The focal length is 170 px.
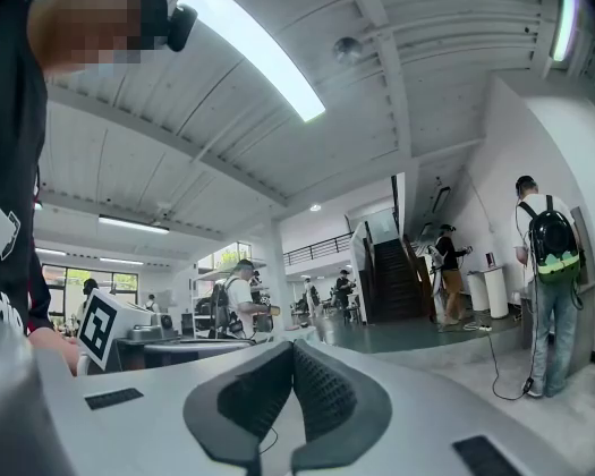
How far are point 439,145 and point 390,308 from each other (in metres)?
3.802

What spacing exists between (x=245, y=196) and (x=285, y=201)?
70.1 centimetres

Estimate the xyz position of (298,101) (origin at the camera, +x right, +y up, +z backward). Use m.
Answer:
(0.012, 1.023, -1.124)

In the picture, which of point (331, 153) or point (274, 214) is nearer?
point (331, 153)

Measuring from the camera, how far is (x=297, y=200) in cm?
299.0

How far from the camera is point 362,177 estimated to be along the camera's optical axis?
2433mm

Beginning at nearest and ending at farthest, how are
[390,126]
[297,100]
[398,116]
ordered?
1. [297,100]
2. [398,116]
3. [390,126]

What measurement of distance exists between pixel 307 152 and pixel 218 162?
3.779ft

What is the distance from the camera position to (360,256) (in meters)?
4.696

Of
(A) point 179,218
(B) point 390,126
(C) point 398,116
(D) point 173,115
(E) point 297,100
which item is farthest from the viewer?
(A) point 179,218

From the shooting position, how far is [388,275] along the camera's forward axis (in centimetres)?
507.3

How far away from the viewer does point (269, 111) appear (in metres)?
1.573

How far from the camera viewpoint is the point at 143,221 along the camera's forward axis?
256.7cm

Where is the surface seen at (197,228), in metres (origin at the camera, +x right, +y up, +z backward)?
(-2.251, 0.254, -3.570)

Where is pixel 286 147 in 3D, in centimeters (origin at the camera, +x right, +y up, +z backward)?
(-13.8, 114.2, -206.7)

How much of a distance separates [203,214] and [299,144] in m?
2.291

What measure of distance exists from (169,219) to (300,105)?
325.7cm

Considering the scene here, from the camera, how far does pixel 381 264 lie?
5.760m

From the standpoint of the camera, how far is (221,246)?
13.571 feet

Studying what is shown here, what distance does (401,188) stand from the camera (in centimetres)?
301.1

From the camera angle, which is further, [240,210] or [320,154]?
[240,210]

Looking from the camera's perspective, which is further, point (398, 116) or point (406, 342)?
point (406, 342)

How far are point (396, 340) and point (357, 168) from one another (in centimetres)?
273.2
